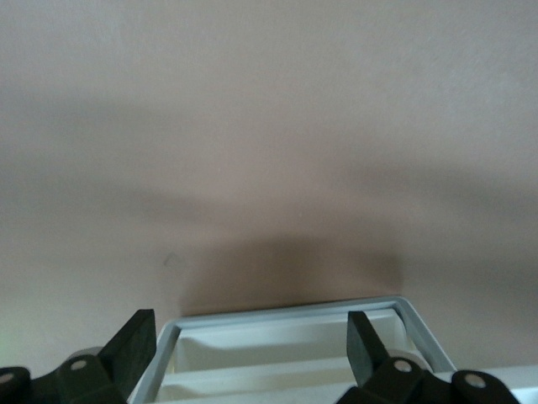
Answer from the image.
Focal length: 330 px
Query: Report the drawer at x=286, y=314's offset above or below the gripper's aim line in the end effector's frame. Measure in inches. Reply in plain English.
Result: It's 3.1 in down.
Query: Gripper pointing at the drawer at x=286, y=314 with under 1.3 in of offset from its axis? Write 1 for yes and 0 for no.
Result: 0
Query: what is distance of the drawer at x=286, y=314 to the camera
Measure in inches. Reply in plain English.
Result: Estimated at 14.6 in.
